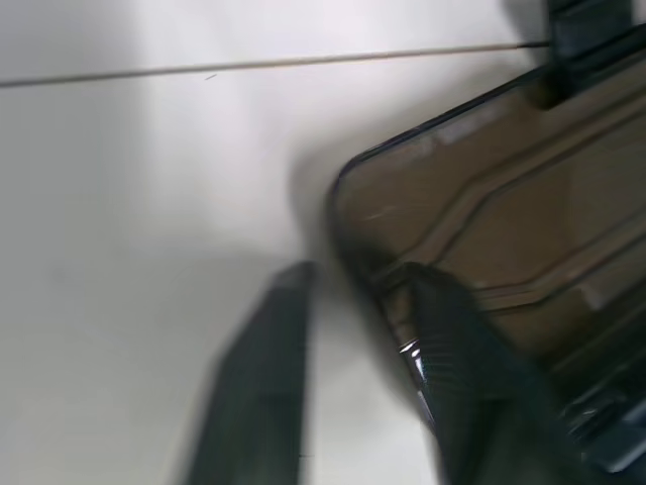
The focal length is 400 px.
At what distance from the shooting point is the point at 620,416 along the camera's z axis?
0.088m

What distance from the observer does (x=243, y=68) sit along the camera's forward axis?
0.357 feet

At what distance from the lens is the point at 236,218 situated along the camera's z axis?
10.4cm

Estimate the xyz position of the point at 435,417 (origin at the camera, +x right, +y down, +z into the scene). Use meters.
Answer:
(0.021, 0.032, 0.074)

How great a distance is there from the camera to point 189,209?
10.2 cm

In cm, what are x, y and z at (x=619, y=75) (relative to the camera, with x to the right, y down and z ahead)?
(9.4, -5.4, 12.5)

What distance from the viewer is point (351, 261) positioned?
0.107 metres

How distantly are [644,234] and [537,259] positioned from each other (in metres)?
0.033

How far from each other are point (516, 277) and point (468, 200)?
2.3cm

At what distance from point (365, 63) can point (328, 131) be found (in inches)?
0.97

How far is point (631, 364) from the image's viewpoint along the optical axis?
9.4 cm

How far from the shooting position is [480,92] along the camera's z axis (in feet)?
0.407

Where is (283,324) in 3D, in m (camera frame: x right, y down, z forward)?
(-0.007, 0.013, 0.065)

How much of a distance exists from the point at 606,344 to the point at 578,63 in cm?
8.2

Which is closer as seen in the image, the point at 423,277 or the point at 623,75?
the point at 423,277

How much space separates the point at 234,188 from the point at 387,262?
0.044 meters

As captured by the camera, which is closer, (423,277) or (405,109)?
(423,277)

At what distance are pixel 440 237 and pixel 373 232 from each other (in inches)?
0.65

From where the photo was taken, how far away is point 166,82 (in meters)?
0.104

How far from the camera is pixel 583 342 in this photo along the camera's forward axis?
101 mm
